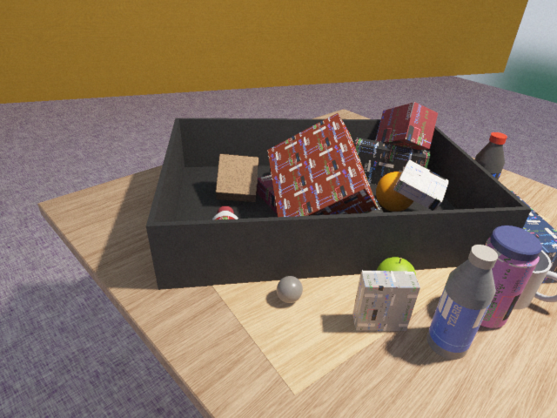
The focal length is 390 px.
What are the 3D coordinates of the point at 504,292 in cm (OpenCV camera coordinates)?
(30.9, 11.4, 51.0)

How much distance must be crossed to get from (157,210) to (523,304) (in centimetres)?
57.8

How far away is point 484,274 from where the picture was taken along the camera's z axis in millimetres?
443

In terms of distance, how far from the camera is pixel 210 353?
51.9 centimetres

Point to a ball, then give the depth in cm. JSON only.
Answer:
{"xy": [289, 289], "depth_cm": 56.8}

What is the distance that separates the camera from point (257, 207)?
80.1cm

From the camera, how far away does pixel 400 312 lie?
52.7 centimetres

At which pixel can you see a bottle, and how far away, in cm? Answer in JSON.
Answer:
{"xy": [463, 304], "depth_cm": 45.9}

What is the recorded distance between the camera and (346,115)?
4.202ft

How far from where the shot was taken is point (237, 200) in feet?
2.640

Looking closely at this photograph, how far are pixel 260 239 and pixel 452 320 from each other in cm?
28.4

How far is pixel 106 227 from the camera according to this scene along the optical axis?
29.00 inches

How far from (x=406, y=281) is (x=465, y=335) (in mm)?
98

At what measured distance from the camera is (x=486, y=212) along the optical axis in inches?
23.71

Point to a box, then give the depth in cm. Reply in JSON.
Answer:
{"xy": [237, 178], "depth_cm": 78.3}

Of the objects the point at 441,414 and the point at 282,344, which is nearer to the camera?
the point at 441,414

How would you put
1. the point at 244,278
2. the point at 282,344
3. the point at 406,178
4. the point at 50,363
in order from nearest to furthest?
the point at 282,344 < the point at 244,278 < the point at 406,178 < the point at 50,363

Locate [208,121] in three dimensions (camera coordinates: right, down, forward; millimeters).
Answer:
(-153, -193, 876)

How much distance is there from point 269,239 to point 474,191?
0.446 m
